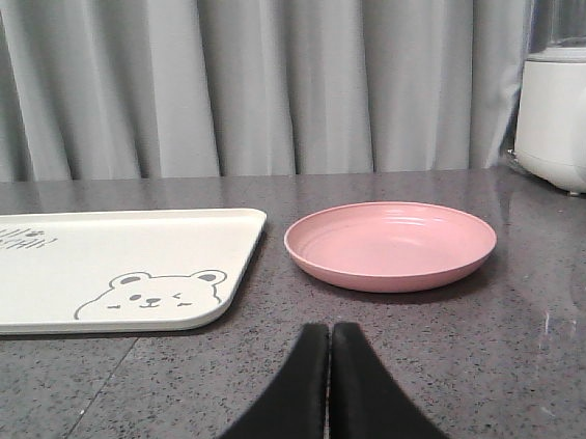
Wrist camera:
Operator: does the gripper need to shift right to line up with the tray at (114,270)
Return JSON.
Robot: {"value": false}
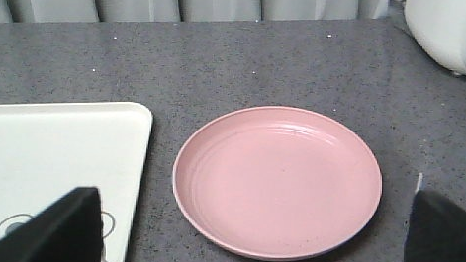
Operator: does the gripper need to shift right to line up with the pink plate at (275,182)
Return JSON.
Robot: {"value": true}
